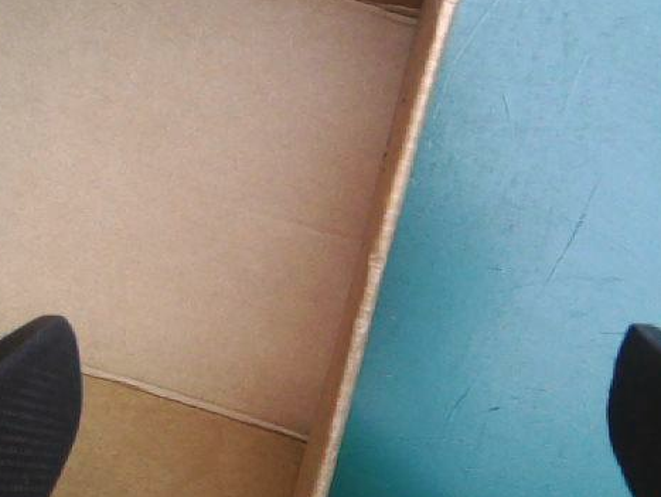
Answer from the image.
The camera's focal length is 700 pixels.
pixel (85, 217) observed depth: 29.3 centimeters.
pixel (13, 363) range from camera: 10.2 centimeters.
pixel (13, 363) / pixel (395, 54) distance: 21.1 centimeters.
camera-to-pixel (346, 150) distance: 28.2 centimeters.
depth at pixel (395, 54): 27.7 centimeters.
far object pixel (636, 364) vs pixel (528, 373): Pixel (528, 373).
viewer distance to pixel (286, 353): 29.1 centimeters.
